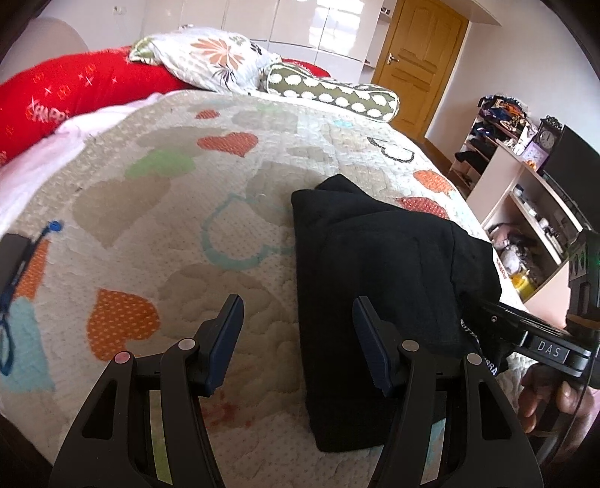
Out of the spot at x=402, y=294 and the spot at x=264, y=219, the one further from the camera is the spot at x=264, y=219.
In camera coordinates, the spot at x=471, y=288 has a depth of 5.6 in.
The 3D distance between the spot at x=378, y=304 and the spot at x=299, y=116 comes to 16.4 in.
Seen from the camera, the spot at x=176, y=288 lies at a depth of 5.7 in.
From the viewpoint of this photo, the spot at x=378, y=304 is 4.9 in away.
